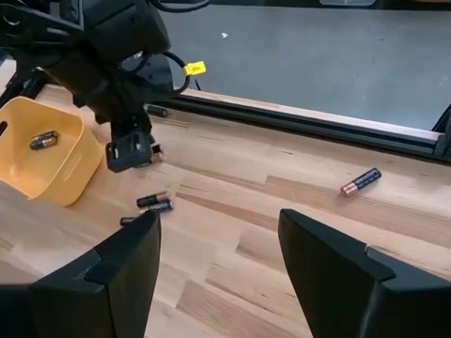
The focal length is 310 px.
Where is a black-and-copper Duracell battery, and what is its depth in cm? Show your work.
Pixel: (372, 175)
Opposite edges: (342, 194), (378, 171)
Size in the image = √((378 − 342)² + (194 − 171)²) = 43 px
Real size ≈ 5.2 cm
Distance from the camera = focal length × real size / size in the image = 310 × 5.2 / 43 = 37.5 cm
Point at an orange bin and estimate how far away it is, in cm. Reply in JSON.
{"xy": [15, 162], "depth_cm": 56.0}
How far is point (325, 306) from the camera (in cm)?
7.6
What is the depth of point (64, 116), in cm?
50.2
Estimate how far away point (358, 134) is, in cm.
39.5
